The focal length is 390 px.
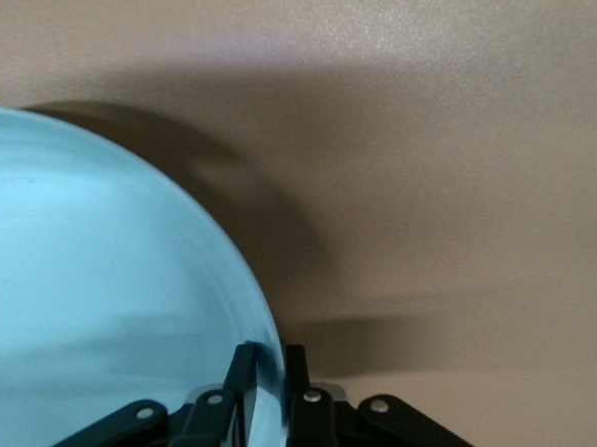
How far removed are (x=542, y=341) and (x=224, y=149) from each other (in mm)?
145

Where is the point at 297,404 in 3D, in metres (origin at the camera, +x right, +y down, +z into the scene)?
(0.000, 0.053, 0.114)

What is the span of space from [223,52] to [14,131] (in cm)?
7.2

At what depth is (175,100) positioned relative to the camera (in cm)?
13.4

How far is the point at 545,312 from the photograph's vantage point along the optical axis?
0.15m

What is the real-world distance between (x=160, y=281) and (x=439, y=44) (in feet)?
0.42

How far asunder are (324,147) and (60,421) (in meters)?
0.17

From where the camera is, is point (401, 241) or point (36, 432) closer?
point (401, 241)

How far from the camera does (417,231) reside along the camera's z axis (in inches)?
5.68

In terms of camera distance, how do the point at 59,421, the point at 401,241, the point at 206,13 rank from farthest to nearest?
the point at 59,421
the point at 401,241
the point at 206,13

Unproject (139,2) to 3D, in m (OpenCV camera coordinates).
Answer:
(-0.051, -0.070, 0.123)

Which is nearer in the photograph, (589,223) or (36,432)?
(589,223)

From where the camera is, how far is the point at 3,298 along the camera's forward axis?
157 mm

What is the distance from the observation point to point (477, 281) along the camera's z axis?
149mm

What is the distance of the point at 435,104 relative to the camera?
0.13 metres

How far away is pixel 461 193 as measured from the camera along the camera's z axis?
0.454ft

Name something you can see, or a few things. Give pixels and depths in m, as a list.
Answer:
- blue plate (92, 281): 0.153 m

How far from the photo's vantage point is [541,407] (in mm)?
168
